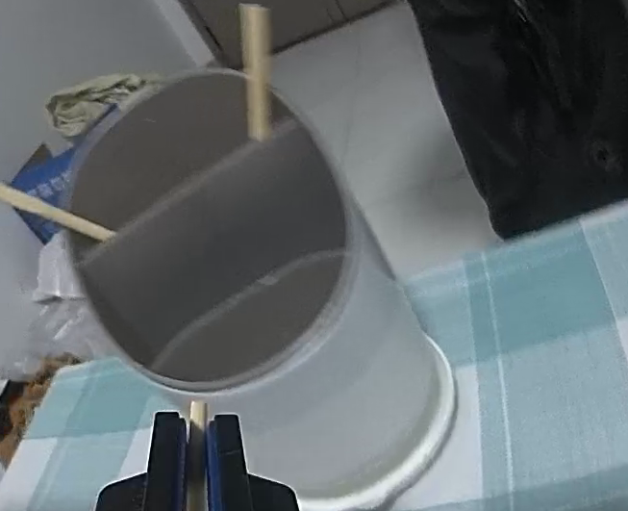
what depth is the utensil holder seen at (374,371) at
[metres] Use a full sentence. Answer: Measured from the camera, the utensil holder seen at (374,371) is 0.22 metres away.
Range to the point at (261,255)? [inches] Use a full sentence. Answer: The z-distance from the camera to the point at (261,255) is 10 inches.
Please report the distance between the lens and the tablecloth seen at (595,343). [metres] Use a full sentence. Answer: Measured from the camera, the tablecloth seen at (595,343) is 0.25 metres away.
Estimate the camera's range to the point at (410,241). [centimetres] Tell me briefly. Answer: The point at (410,241) sits 109 centimetres from the camera.
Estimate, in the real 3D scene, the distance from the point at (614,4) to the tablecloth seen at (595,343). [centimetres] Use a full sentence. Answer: A string stretched from the point at (614,4) to the tablecloth seen at (595,343) would measure 26 centimetres.
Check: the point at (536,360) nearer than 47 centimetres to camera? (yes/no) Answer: Yes.
